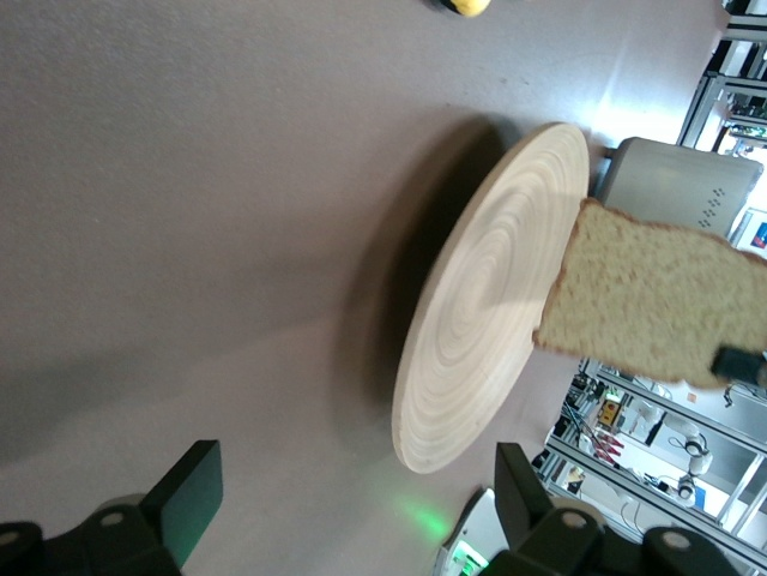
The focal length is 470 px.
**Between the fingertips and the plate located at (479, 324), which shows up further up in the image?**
the plate located at (479, 324)

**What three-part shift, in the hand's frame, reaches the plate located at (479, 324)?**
right 9.6 centimetres, up 0.9 centimetres and forward 27.3 centimetres

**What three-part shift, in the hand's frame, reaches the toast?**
right 17.2 centimetres, up 4.3 centimetres and forward 12.7 centimetres

